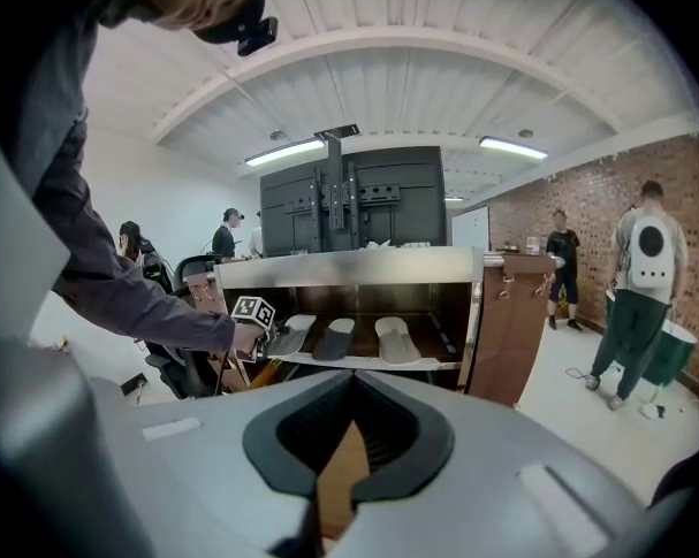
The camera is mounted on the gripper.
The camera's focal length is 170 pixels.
Prompt: For this image, determine the depth of the shelf slippers near (395, 341). Write numbers in words.
Response: fifty centimetres

Prompt: Tell me the distance between the camera and the spot at (213, 287). Write numbers in words.
Response: fifty-two centimetres

Prompt: If I drew a straight line from the shelf slippers near (395, 341) to the spot at (363, 299), how long would it be? Write numbers in words.
Response: thirty-eight centimetres

Prompt: Estimate, in the real 3D scene, the distance from the spot at (213, 287) to the spot at (289, 235). Write numbers in words.
Response: sixty-five centimetres

